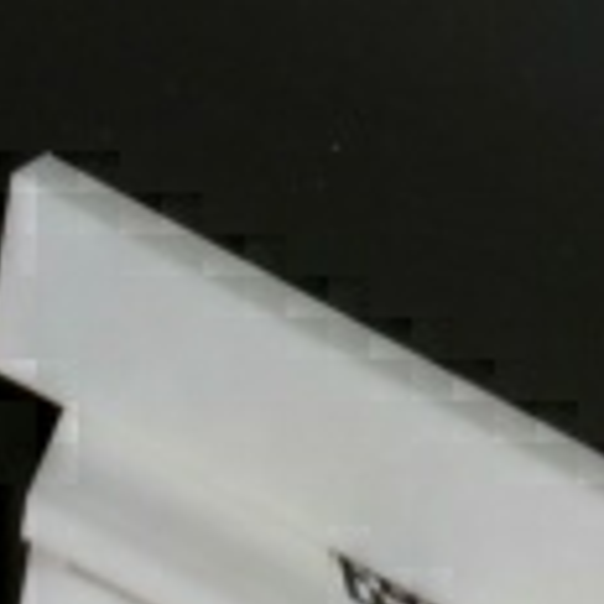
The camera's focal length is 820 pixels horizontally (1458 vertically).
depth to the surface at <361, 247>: 17 cm.
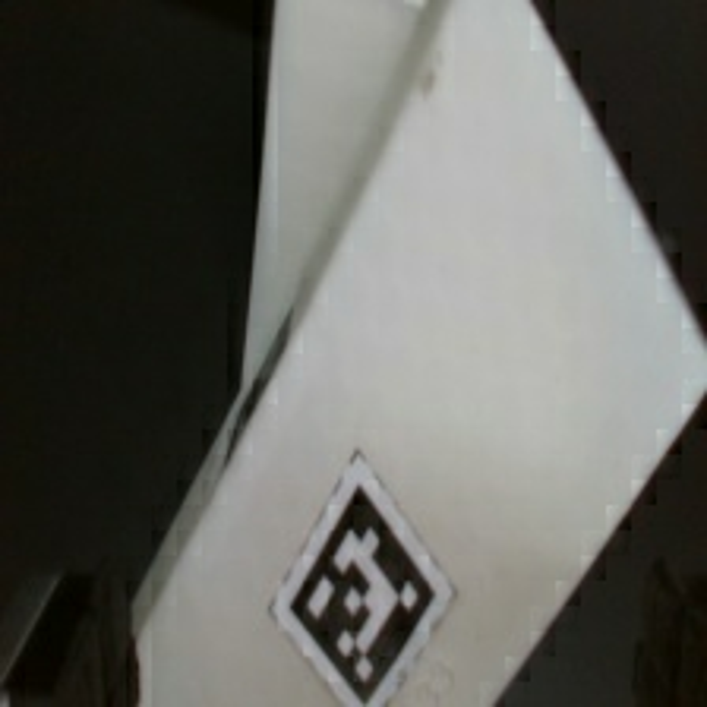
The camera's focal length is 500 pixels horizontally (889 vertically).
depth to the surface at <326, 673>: 10 cm.
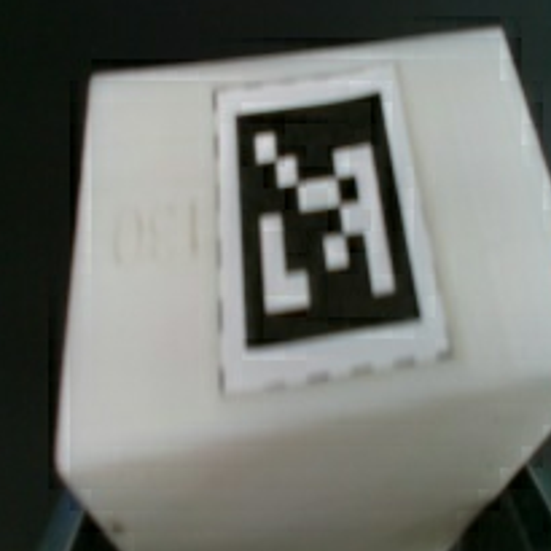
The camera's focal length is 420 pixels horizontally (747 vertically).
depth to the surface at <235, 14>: 25 cm.
